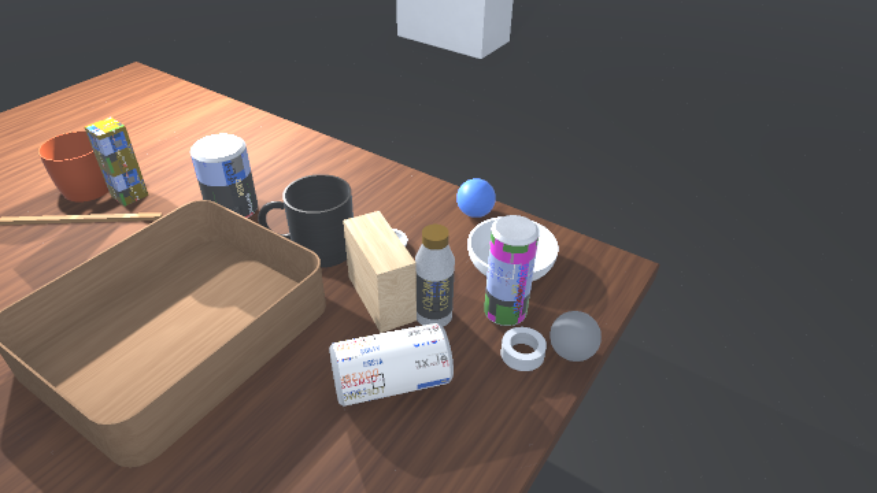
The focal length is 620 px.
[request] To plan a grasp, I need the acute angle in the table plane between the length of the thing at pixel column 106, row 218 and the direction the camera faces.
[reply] 85 degrees
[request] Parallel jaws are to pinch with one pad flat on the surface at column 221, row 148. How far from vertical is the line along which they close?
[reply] 0 degrees
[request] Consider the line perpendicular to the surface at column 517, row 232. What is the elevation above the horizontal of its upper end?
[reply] 90 degrees
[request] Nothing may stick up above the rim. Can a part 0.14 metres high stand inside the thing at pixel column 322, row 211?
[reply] no
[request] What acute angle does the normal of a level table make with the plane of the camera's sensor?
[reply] 40 degrees
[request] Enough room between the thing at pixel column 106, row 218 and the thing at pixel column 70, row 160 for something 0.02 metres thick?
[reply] yes
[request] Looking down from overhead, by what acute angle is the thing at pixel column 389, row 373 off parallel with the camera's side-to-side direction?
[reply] 16 degrees
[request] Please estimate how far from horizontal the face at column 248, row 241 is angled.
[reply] 90 degrees
